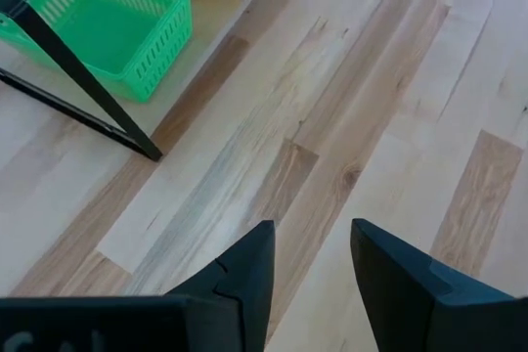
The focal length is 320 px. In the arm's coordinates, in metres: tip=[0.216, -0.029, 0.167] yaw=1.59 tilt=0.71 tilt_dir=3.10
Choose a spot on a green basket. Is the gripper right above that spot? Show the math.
Green basket: at (126, 35)
Spot straight below the gripper: (285, 273)
Offset right in the picture ≈ -0.166 m
Offset up in the picture ≈ 0.236 m
Picture right, in the arm's axes = (cos(yaw), sin(yaw)) = (cos(1.59), sin(1.59)) = (-0.019, 1.000)
Picture up, in the arm's axes = (-sin(yaw), cos(yaw)) = (-1.000, -0.019)
Move = offset right · picture right + offset up · picture up = -0.166 · (-0.019, 1.000) + 0.236 · (-1.000, -0.019) = (-0.233, -0.170) m
New position = tip + move = (0.216, -0.029) + (-0.233, -0.170) = (-0.017, -0.199) m
Distance to move = √((-0.233)² + (-0.170)²) = 0.288 m
Lined up (within 0.02 m)? 0.288 ≥ 0.02, so no
